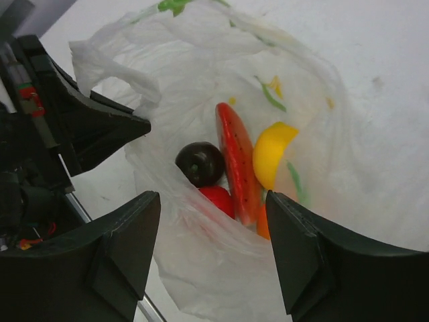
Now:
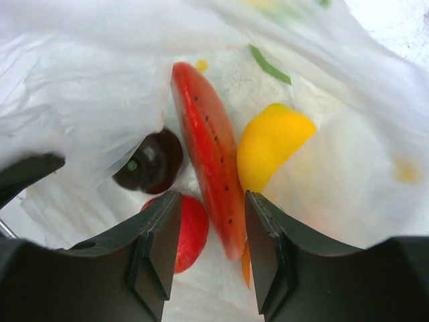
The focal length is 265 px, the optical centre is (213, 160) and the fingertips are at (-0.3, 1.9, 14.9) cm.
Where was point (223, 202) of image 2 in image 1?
[243, 189]
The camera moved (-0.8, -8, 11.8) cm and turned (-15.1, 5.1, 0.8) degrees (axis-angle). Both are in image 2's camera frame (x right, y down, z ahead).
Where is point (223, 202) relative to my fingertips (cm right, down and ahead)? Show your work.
In image 1: (243, 189)
Lens distortion: small
With the camera's turn undone = (243, 189) rotated by (15.1, -5.1, -0.8) degrees = (219, 118)
Disparity in y = 118 - 202 = -84 px
Pixels from centre = 118 - 160 = -42 px
Depth = (focal length * move down - pixels from centre * move ahead) / disparity = (265 * (-8) - (-42) * 11.8) / (-84) = (-2120 - (-495.6)) / (-84) = -1624.4 / (-84) = 19.3 cm
Right of the camera = (x - centre x) * depth / focal length = (223 - 213) * 19.3 / 265 = 0.7 cm
Down from the camera = (y - centre y) * depth / focal length = (202 - 160) * 19.3 / 265 = 3.1 cm
From the fingertips = (right, down, depth) - fingertips = (0.7, 3.1, 19.3) - (-0.3, 1.9, 14.9) = (1.0, 1.2, 4.4) cm
Between the fingers? no
